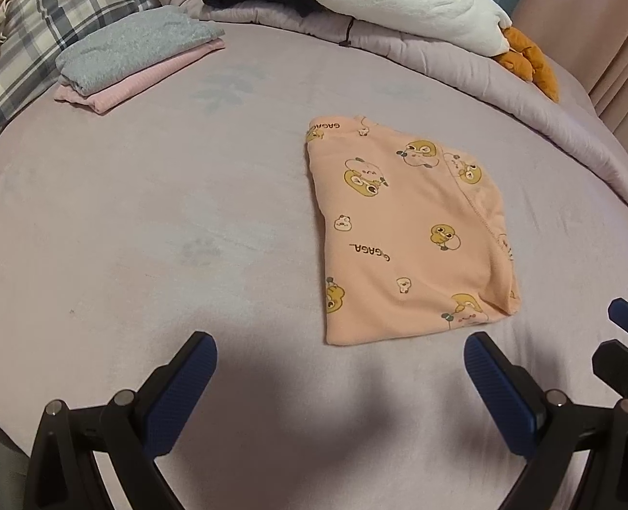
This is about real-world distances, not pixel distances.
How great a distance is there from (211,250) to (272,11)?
54.4cm

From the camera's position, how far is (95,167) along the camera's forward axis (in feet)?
0.782

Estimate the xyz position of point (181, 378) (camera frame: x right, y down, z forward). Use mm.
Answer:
(-41, 37, 78)

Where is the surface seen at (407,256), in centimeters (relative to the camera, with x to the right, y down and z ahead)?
(7.2, 0.1, 22.0)

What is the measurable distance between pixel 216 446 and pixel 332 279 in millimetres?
135

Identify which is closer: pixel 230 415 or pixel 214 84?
pixel 230 415

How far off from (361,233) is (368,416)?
12.8 centimetres

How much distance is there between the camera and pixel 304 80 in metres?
0.376

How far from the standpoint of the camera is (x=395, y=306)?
19.8 cm

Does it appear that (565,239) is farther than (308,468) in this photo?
Yes

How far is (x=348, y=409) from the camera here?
0.567 ft

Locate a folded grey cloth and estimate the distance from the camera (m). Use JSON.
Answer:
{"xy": [135, 47], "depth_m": 0.279}

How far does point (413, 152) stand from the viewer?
27.2 cm

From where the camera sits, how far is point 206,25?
34.1 centimetres

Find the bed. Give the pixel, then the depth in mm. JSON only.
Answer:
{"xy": [125, 234], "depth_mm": 210}

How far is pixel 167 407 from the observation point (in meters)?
0.068

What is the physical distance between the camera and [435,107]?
408 mm

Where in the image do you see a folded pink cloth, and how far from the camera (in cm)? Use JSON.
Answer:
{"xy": [149, 81], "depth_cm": 31.2}

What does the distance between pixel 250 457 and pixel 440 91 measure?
587 millimetres

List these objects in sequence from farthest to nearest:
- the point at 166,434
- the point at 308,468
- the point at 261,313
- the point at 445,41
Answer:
the point at 445,41, the point at 261,313, the point at 308,468, the point at 166,434
